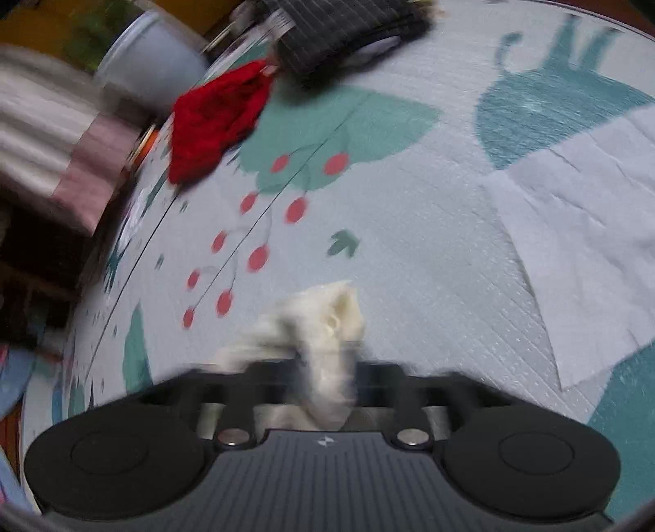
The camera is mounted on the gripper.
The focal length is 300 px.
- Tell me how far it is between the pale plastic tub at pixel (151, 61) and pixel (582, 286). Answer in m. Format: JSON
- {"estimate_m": 1.176}
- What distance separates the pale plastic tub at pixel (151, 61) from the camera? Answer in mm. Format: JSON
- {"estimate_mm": 721}
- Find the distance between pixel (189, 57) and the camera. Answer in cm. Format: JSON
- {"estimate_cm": 80.7}
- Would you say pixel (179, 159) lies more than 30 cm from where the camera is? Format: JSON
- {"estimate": true}
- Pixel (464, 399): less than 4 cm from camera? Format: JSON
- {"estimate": false}
